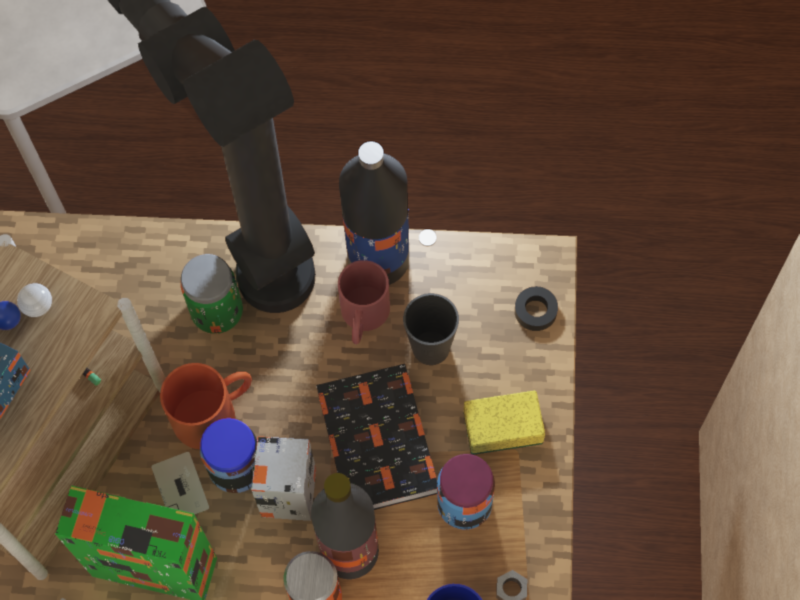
Q: Any idea how far the box at pixel x=284, y=478 is from the cup at pixel x=431, y=327? Roughly is fine. Write numbers in words.
A: thirty-three centimetres
Q: Report the depth value at the bottle at pixel x=346, y=527. Roughly is fine. Write numbers in words.
A: one hundred eighty-one centimetres
Q: Along the viewing direction, how far away is the cup at pixel x=431, y=327? Roughly is fine. Write numbers in words.
A: two hundred twelve centimetres
Q: Tell me the depth offset from point x=49, y=467 to point x=623, y=507. Roughly is fine. Write numbers in words.
A: one hundred one centimetres
Q: I'd like the distance from the camera to point x=498, y=413. Roughly is fine. Write numbers in words.
A: two hundred five centimetres
